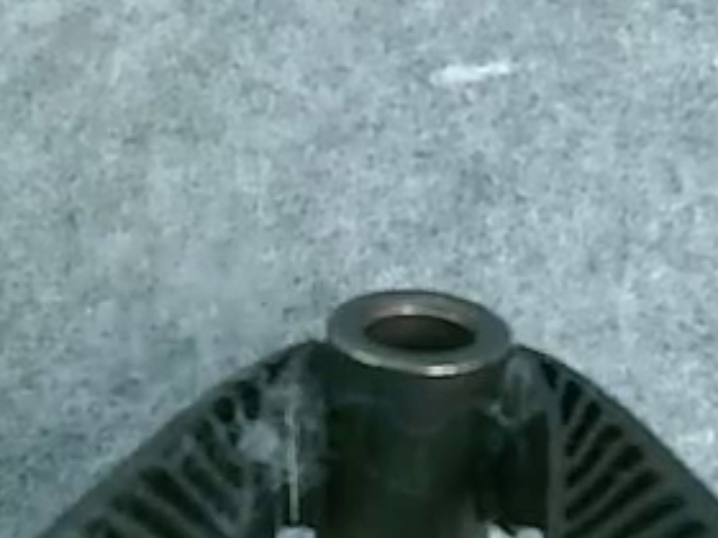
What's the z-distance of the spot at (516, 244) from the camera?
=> 181 millimeters
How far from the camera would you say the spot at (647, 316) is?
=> 175 millimeters
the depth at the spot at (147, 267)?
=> 193 millimeters
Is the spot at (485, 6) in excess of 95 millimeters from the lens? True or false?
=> True
